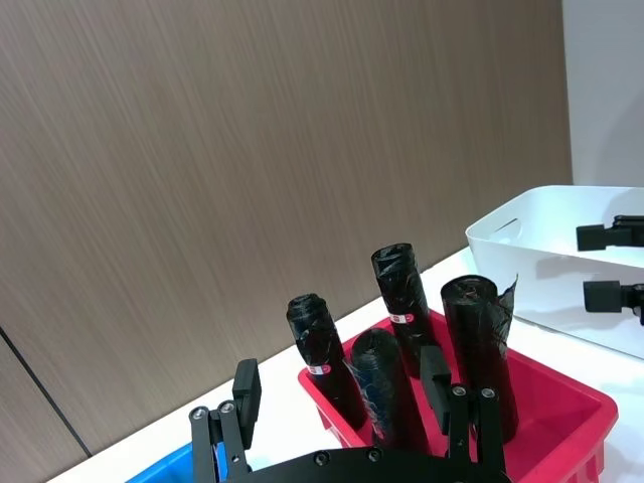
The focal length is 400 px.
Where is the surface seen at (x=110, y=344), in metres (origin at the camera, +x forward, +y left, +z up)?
(0.504, 0.274, -0.140)

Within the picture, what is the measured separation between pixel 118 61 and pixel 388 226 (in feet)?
1.461

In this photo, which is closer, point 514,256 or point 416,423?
point 416,423

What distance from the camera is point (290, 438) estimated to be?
45.5 centimetres

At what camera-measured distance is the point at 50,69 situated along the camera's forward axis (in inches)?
16.76

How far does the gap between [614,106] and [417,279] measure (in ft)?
1.986

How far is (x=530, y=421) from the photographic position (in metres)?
0.372

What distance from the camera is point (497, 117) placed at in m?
0.726

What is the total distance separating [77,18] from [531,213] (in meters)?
0.649

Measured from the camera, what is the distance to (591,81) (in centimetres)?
75.0

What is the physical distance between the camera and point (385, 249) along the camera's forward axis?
450 millimetres

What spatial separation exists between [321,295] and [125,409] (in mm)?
314

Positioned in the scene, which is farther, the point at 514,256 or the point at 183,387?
the point at 183,387

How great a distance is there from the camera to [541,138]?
79.1 centimetres

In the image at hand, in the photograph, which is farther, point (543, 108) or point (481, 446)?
point (543, 108)

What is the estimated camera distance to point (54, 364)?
47.9cm

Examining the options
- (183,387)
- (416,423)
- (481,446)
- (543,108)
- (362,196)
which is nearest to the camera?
(481,446)

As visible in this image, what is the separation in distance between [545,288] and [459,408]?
36.5cm

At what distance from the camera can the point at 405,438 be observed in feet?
0.981

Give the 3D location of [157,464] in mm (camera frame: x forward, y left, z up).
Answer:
(372, 158, -217)

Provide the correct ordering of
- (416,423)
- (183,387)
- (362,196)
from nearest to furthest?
(416,423) → (183,387) → (362,196)

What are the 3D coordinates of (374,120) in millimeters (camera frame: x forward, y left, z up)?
(614, -79, 179)

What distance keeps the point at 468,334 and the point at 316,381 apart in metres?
0.169
